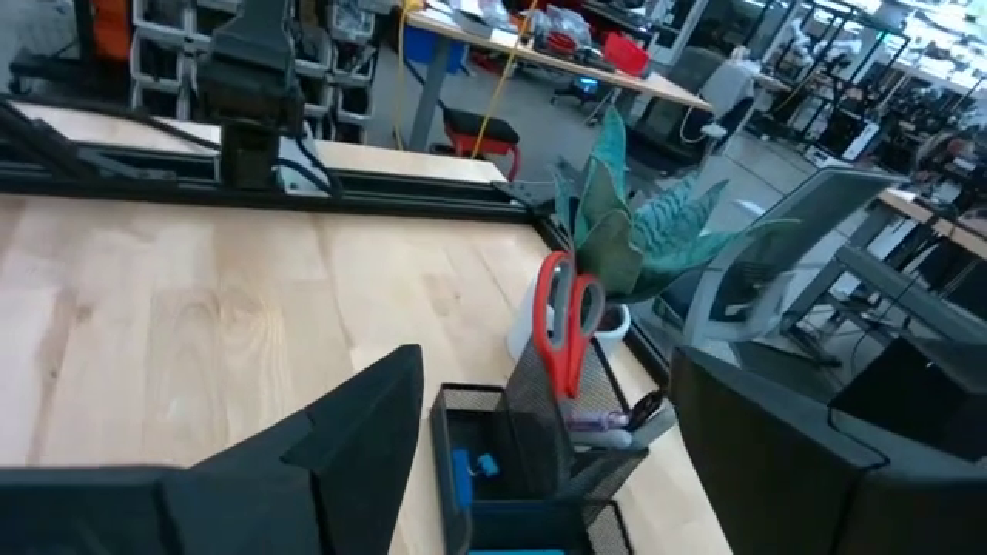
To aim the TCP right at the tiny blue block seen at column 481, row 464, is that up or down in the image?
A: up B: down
B: down

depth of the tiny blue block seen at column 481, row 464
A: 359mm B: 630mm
A: 359mm

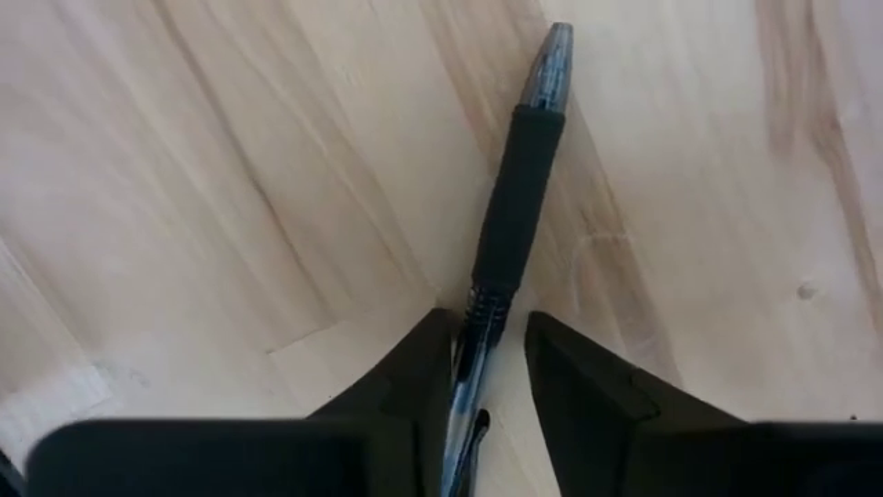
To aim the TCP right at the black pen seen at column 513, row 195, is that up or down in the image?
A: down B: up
B: up

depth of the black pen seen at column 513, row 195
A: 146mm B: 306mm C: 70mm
C: 70mm

